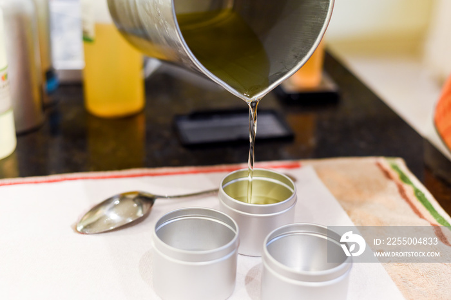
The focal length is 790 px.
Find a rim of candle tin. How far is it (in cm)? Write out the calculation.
Position in the image: (305, 273)
Endpoints: (263, 243), (351, 266)
Size in pixels = sqrt((351 - 263)**2 + (266 - 243)**2) = 91 px
True size ~ 6.5 cm
Distance = focal length * true size / size in pixels = 790 * 6.5 / 91 = 56.4 cm
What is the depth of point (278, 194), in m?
0.675
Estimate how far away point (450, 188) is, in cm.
75.2
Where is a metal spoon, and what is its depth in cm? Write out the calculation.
Position in the image: (123, 210)
Endpoints: (75, 226), (217, 190)
Size in pixels = sqrt((217 - 75)**2 + (226 - 190)**2) = 146 px
True size ~ 12.5 cm
Distance = focal length * true size / size in pixels = 790 * 12.5 / 146 = 67.6 cm
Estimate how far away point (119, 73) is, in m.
0.860
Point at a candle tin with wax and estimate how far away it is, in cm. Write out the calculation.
Position in the image: (261, 206)
Endpoints: (247, 255), (265, 168)
Size in pixels = sqrt((265 - 247)**2 + (255 - 168)**2) = 89 px
True size ~ 7.1 cm
Distance = focal length * true size / size in pixels = 790 * 7.1 / 89 = 63.0 cm
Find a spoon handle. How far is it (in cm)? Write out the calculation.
Position in the image: (191, 194)
Endpoints: (156, 197), (217, 191)
Size in pixels = sqrt((217 - 156)**2 + (197 - 191)**2) = 61 px
True size ~ 5.5 cm
Distance = focal length * true size / size in pixels = 790 * 5.5 / 61 = 71.2 cm
